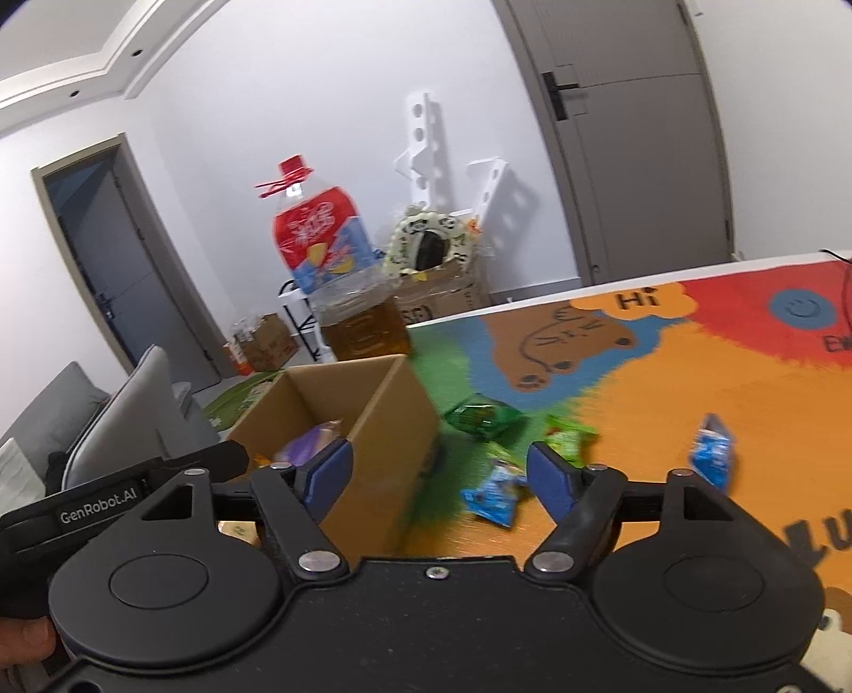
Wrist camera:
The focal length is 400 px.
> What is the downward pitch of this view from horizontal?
28 deg
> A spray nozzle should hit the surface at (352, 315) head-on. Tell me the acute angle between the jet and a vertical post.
90 deg
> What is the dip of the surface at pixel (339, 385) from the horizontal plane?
87 deg
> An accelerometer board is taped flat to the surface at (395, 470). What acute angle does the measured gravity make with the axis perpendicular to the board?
85 deg
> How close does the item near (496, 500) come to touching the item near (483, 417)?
1.2 inches
